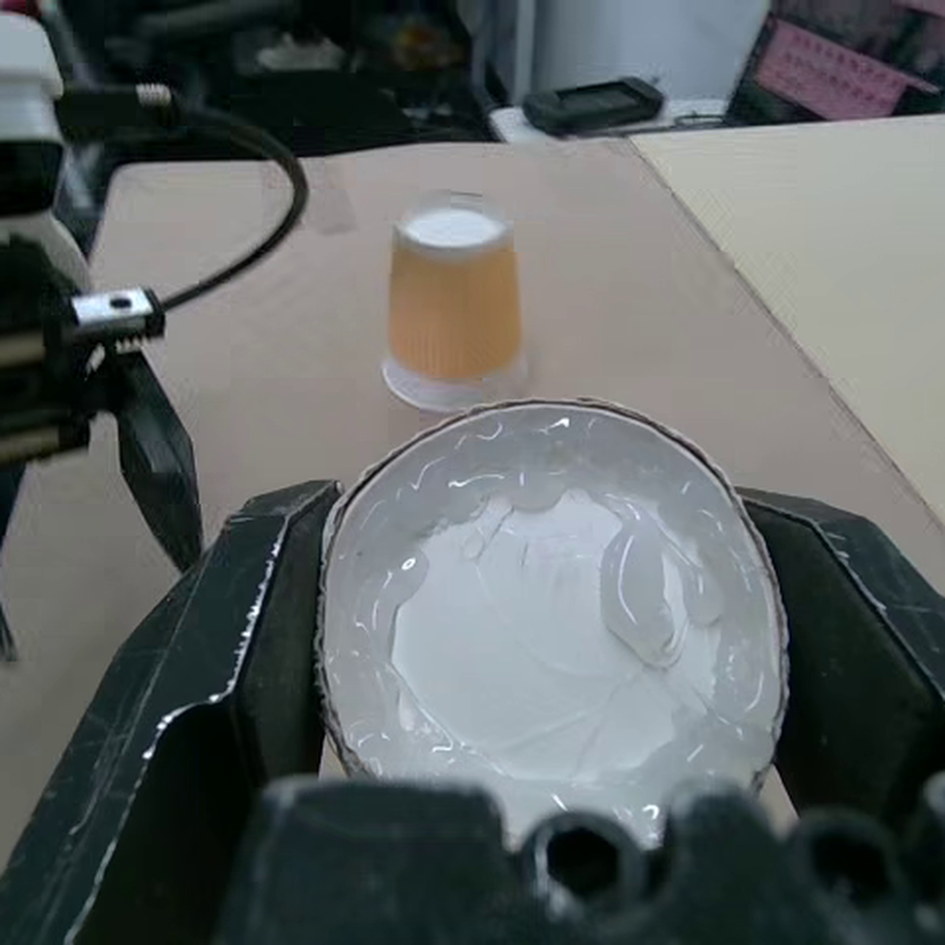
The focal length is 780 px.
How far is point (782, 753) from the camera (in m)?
0.084
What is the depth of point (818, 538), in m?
0.079
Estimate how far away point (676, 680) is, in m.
0.084
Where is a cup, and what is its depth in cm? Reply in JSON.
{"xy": [453, 335], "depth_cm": 36.3}
